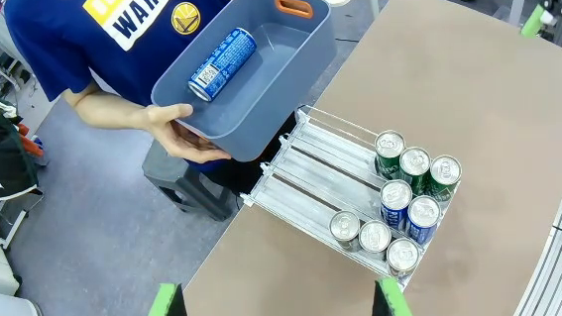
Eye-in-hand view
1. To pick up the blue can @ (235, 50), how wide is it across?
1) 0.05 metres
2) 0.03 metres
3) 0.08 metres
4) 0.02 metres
1)
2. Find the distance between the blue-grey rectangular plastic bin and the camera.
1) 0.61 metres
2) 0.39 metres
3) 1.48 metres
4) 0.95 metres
1)
